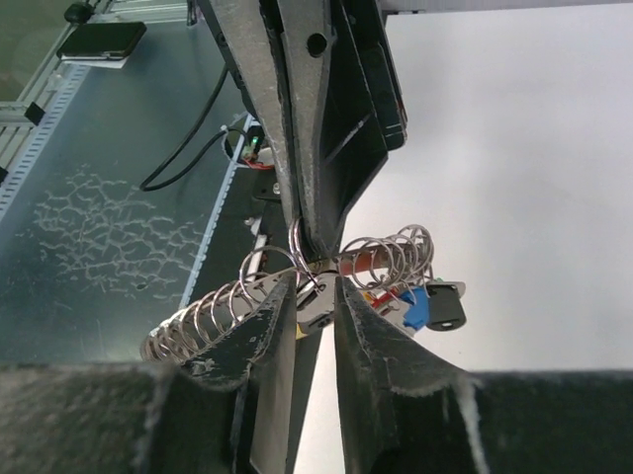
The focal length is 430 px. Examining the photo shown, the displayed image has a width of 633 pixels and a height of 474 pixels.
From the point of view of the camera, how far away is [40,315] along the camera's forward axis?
52.1cm

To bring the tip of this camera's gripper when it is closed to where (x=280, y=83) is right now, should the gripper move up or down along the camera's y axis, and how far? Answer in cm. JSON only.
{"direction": "up", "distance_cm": 7.8}

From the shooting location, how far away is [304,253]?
157 mm

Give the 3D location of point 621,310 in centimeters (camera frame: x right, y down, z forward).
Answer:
(28.0, 6.8, 38.4)

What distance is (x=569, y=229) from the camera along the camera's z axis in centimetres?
42.9

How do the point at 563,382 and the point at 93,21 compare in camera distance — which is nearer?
the point at 563,382

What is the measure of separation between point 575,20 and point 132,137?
0.636 m

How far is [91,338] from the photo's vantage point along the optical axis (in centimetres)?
49.0

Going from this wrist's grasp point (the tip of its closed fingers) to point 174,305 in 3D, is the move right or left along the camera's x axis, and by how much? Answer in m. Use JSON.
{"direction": "left", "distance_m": 0.161}

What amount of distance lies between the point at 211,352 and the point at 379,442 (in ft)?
0.137

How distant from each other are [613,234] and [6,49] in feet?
4.877

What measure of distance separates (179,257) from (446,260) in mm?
309

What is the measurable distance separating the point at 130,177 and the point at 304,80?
0.501m

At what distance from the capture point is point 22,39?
1174mm

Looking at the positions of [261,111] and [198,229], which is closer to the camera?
[261,111]

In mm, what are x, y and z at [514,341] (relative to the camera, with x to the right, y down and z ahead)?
(185, 97, 393)

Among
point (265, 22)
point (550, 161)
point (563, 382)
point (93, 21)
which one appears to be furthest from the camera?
point (93, 21)

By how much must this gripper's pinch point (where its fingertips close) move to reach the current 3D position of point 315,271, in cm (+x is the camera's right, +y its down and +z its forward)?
(0.0, -0.4, 0.9)

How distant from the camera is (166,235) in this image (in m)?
0.533

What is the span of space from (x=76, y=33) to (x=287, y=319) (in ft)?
2.903

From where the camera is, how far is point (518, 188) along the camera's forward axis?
1.517 ft

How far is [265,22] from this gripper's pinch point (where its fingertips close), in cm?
10.6

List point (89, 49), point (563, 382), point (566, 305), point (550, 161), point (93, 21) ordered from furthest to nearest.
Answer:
point (93, 21)
point (89, 49)
point (550, 161)
point (566, 305)
point (563, 382)

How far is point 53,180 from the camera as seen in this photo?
2.054 feet

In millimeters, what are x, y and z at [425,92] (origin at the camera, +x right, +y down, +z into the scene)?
(143, -189, 554)

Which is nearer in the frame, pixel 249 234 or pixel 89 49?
pixel 249 234

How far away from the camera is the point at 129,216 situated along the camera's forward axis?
56.1cm
